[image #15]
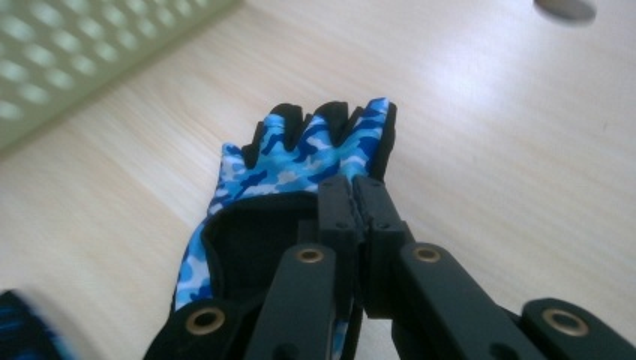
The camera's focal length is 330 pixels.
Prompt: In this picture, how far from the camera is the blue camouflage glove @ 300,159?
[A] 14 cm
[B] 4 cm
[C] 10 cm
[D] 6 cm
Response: [A]

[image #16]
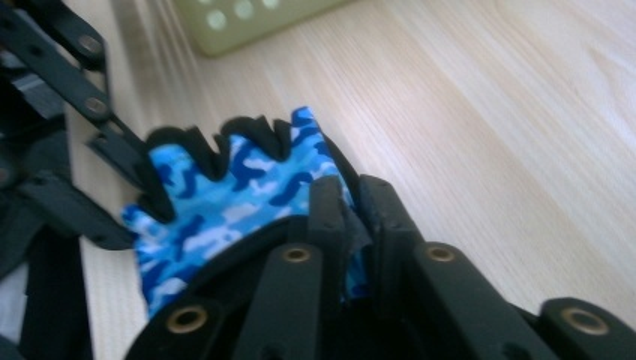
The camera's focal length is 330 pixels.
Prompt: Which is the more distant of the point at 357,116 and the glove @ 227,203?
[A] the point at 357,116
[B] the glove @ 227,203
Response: [A]

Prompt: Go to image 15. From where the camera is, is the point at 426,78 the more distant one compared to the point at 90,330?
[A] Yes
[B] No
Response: [A]

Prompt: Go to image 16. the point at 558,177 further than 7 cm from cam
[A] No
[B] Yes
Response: [B]

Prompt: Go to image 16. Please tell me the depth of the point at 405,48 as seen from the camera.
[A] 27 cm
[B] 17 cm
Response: [B]

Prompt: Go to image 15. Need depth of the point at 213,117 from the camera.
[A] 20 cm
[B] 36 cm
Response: [A]

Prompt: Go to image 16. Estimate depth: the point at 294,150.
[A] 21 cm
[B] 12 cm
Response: [B]

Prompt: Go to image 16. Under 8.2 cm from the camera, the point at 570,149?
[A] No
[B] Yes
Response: [A]

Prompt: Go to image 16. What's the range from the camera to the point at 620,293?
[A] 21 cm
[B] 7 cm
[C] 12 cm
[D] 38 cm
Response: [C]

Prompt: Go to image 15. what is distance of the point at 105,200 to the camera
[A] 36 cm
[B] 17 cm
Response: [B]

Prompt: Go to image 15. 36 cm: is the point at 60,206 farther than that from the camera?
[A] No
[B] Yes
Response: [A]

